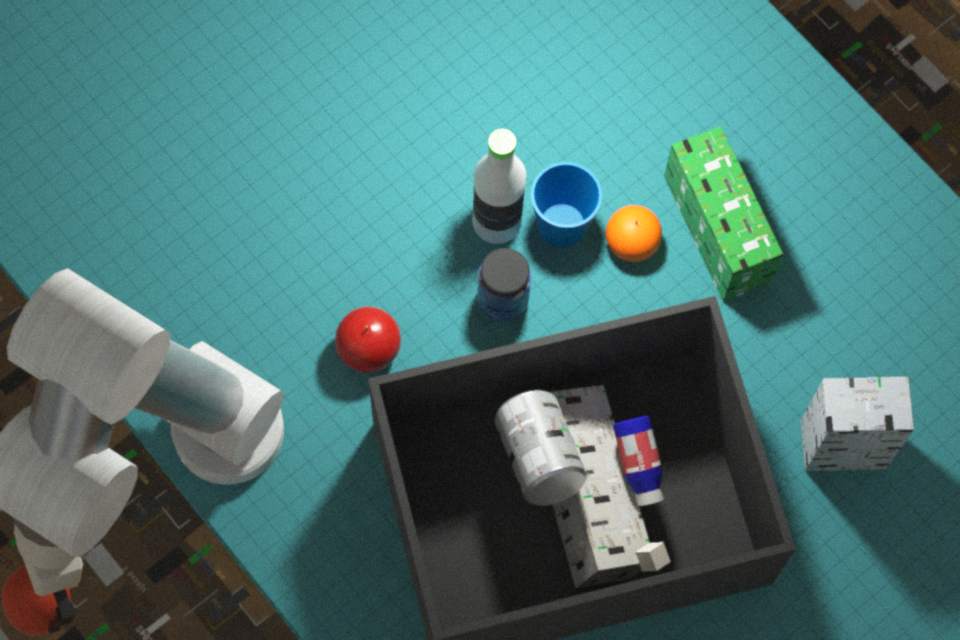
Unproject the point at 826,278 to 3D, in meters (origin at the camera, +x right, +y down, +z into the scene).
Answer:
(0.420, -0.050, 2.556)

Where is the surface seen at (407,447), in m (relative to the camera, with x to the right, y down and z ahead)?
(-0.085, 0.149, 2.471)

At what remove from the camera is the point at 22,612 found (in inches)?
83.98

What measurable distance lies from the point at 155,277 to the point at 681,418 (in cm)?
65.3

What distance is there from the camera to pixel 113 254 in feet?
8.368

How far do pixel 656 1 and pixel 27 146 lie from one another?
0.809 meters

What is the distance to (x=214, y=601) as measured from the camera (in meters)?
3.337

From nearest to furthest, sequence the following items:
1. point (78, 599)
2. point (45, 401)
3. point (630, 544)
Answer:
point (45, 401), point (630, 544), point (78, 599)

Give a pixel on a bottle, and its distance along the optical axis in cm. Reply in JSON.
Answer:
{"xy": [499, 190], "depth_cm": 242.3}

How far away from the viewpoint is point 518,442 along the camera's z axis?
7.637 ft

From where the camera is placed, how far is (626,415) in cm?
248.9

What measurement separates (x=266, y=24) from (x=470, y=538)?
28.05 inches

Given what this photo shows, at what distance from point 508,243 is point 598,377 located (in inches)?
7.95

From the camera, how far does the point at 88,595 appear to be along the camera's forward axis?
3.337 meters

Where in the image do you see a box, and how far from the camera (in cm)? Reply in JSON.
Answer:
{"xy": [604, 498], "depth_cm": 237.5}

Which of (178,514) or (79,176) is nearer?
(79,176)

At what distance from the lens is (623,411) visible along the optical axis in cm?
249.1

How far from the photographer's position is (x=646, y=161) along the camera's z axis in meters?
2.605
